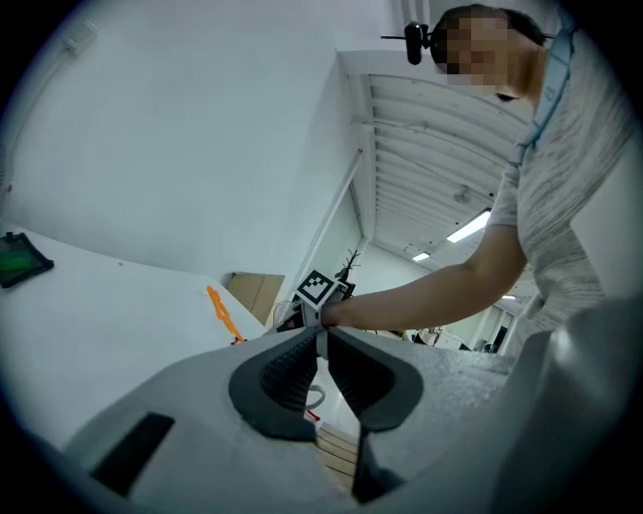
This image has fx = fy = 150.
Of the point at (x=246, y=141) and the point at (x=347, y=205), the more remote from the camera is the point at (x=347, y=205).
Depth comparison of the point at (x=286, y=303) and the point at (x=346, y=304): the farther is the point at (x=286, y=303).
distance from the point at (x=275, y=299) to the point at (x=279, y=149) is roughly 1.222m
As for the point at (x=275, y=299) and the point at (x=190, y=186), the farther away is the point at (x=275, y=299).
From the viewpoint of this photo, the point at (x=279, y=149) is 0.735m away.
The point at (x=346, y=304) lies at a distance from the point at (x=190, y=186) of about 0.677m.
